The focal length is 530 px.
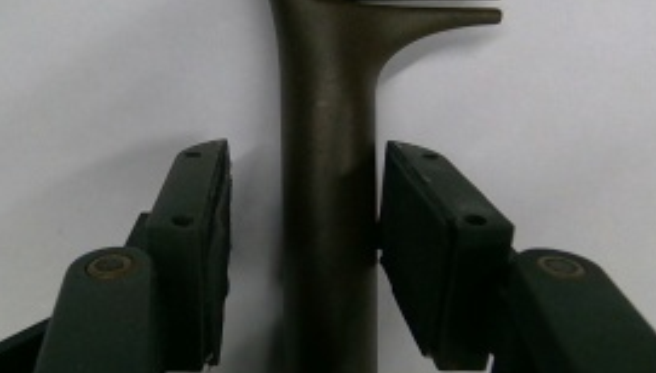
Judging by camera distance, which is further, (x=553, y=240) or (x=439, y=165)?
(x=553, y=240)

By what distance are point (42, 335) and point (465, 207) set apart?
0.060 metres

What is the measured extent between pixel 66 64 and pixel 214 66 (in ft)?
0.102

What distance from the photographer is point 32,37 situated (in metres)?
0.104

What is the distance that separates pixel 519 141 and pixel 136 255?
0.088 meters

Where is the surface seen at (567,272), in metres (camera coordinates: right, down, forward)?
(0.031, 0.011, 0.072)

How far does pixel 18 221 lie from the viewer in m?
0.107

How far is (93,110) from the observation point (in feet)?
0.352

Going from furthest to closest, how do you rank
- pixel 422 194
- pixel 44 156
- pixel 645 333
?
1. pixel 44 156
2. pixel 422 194
3. pixel 645 333

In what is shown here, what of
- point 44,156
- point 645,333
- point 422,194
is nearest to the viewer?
point 645,333

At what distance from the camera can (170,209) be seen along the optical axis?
71mm

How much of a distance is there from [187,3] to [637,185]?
0.108 meters

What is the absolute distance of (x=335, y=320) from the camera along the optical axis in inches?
3.76

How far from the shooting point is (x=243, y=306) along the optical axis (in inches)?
4.56

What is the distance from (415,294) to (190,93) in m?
0.062

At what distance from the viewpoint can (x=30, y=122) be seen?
106 millimetres

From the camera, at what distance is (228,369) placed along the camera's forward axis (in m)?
0.117

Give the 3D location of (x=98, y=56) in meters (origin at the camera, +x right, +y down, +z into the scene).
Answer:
(-0.049, -0.027, 0.107)

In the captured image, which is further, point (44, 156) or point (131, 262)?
point (44, 156)

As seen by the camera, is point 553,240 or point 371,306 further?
point 553,240

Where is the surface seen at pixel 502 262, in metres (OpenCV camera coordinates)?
(0.024, 0.011, 0.075)

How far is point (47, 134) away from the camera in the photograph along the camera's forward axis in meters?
0.106

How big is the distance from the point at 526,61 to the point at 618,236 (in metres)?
0.045
